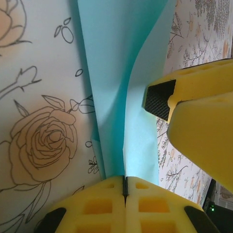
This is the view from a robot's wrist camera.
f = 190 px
In the direction the gripper is pointing, how far off is the folded light-blue paper plane at (114, 72)?
Answer:
0.6 inches
Determine the vertical component, in the gripper camera image, of the folded light-blue paper plane at (114, 72)'s offset from the gripper's pointing line.
Answer:
up: 2.1 inches
How far across, left or right, is the folded light-blue paper plane at (114, 72) from the jaws?
Answer:
left: 0.2 inches
